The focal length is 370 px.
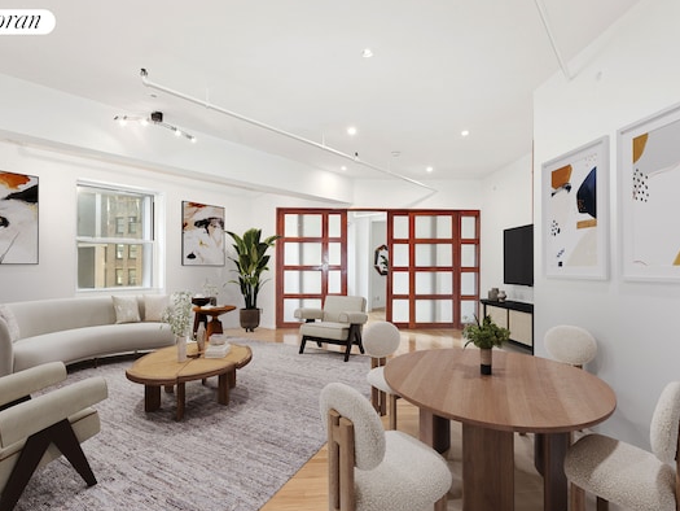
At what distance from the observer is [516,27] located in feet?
9.27

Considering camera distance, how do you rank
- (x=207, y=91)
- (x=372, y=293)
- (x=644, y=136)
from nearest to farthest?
(x=644, y=136) < (x=207, y=91) < (x=372, y=293)

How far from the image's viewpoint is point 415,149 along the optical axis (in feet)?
19.0

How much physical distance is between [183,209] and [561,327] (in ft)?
20.0

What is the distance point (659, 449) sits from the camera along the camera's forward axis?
1.47 m

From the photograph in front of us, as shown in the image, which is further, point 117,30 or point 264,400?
point 264,400

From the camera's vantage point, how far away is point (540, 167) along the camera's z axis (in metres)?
3.55

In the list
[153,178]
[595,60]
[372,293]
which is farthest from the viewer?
[372,293]

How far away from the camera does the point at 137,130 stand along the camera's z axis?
14.5ft

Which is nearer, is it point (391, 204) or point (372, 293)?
point (391, 204)

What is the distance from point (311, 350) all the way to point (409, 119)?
3.53 meters

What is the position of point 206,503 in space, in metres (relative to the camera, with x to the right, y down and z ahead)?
(-0.74, 1.38, 1.99)

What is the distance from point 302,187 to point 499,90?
354 centimetres

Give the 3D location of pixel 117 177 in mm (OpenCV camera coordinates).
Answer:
(-3524, -1234, 5691)

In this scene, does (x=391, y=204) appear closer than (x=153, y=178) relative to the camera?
No

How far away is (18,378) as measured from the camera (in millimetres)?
2251

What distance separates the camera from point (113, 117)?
13.7 feet

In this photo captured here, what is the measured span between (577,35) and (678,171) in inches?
54.4

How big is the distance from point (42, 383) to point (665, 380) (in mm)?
3973

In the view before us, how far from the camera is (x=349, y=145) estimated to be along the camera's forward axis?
221 inches

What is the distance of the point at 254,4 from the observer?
100 inches

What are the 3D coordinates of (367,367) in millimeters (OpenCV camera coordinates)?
(348, 1460, 4743)

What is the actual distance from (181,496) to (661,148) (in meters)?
3.57
